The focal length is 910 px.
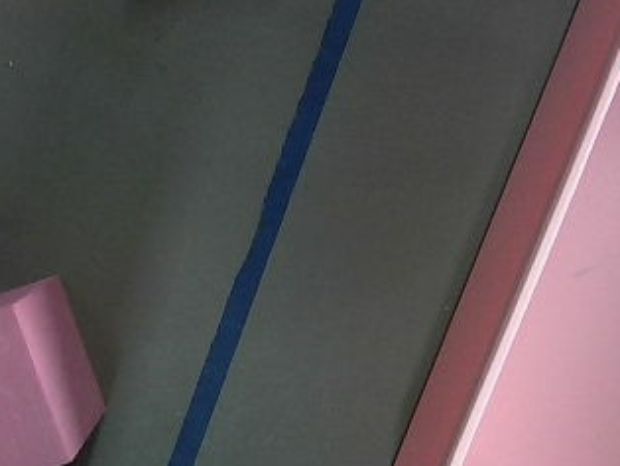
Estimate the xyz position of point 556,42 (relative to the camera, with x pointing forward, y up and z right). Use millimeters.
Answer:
(362, 76, 98)

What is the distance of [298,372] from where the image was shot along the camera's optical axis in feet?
1.228

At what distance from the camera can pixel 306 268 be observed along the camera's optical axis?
370mm

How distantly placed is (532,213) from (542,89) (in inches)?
3.60

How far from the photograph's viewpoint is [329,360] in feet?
1.227

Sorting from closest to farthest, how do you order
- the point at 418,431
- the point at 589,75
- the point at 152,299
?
the point at 589,75, the point at 418,431, the point at 152,299

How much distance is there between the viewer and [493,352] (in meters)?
0.271

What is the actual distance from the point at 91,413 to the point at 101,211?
8.0 centimetres

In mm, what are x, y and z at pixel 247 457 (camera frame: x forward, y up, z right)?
(378, -92, -26)

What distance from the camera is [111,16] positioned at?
1.178 ft

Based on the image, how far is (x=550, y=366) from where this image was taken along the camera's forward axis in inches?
14.68

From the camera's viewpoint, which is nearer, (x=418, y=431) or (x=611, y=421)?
(x=418, y=431)

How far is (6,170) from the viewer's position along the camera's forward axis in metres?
0.365

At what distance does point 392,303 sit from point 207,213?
8.4 centimetres

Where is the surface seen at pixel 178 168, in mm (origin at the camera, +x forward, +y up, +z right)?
(365, 26, -53)

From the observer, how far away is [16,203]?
366mm

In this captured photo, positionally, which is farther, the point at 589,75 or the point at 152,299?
the point at 152,299

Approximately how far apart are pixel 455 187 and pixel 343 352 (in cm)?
8.1

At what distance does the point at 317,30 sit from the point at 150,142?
0.265 feet

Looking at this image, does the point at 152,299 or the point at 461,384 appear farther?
the point at 152,299

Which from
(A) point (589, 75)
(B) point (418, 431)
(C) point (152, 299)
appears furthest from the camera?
(C) point (152, 299)

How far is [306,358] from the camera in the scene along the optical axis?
0.374 metres

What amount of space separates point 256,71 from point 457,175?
91 mm
